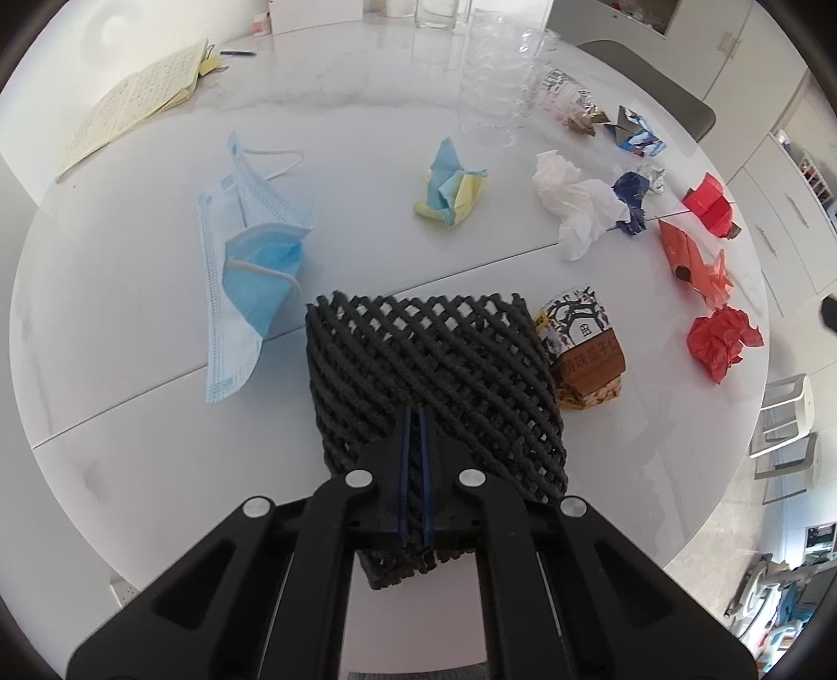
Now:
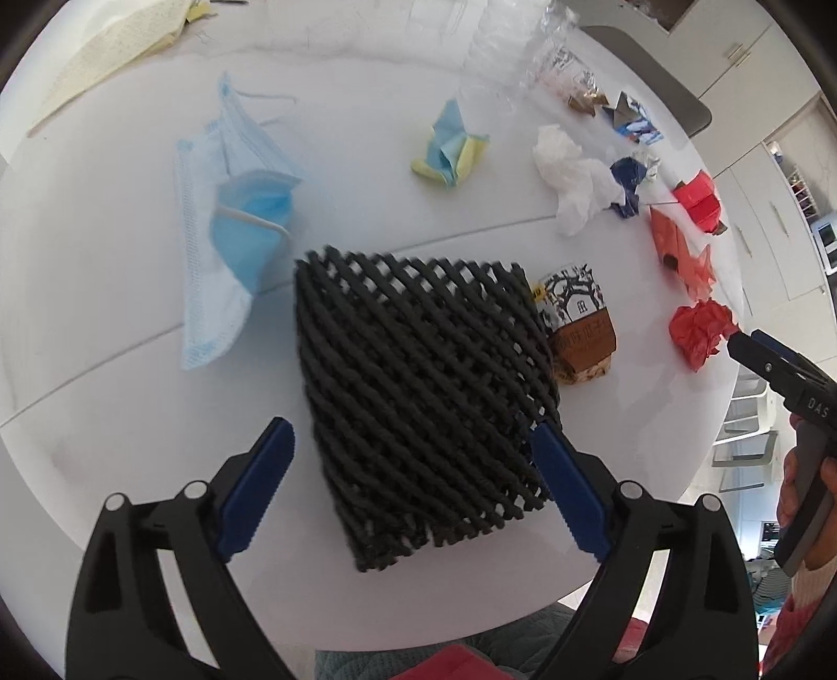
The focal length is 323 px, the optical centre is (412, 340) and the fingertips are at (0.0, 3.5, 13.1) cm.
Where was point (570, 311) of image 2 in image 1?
[574, 335]
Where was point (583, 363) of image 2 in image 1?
[589, 386]
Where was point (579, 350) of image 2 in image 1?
[585, 374]
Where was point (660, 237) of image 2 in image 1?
[671, 249]
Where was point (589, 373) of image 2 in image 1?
[598, 396]
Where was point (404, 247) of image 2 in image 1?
[408, 287]
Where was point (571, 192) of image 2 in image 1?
[572, 216]
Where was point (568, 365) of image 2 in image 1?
[574, 390]
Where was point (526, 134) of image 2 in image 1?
[528, 162]
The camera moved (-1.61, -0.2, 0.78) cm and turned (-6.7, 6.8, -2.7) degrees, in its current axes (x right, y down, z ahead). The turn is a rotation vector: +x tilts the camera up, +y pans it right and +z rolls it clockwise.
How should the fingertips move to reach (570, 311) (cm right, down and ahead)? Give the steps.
Same point in image 1: (574, 335)
Lens distortion: small
With the camera's turn undone = (574, 335) rotated by (6.7, -6.8, 2.7) degrees = (530, 305)
Shift in x = 530 - 570 = -40 px
Pixels from centre = 530 - 412 = 118 px
Depth = (focal length * move right - pixels from centre * move ahead) / shift = (323 * (-1.61) - 118 * 0.78) / (-40) = (-520.03 - 92.04) / (-40) = -612.07 / (-40) = 15.3 cm
Right of the camera: about 8.2 cm
Down from the camera: about -1.5 cm
Offset = (right, down, depth) - fingertips = (8.2, -1.5, 15.3) - (0.0, 3.5, 13.1) = (8.2, -5.0, 2.2) cm
Between the fingers? no
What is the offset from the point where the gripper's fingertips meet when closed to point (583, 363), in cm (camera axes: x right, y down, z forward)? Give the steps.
Same point in image 1: (589, 386)
Lens distortion: large, but it has little effect on this depth
With the camera's turn undone = (589, 386) rotated by (6.7, -6.8, 2.7) degrees = (539, 353)
Shift in x = 539 - 583 = -44 px
Pixels from centre = 539 - 412 = 127 px
Depth = (focal length * move right - pixels from centre * move ahead) / shift = (323 * (-1.61) - 127 * 0.78) / (-44) = (-520.03 - 99.06) / (-44) = -619.09 / (-44) = 14.1 cm
Right of the camera: about 8.3 cm
Down from the camera: about 1.1 cm
Offset = (right, down, depth) - fingertips = (8.3, 1.1, 14.1) - (0.0, 3.5, 13.1) = (8.3, -2.4, 1.0) cm
Between the fingers? no
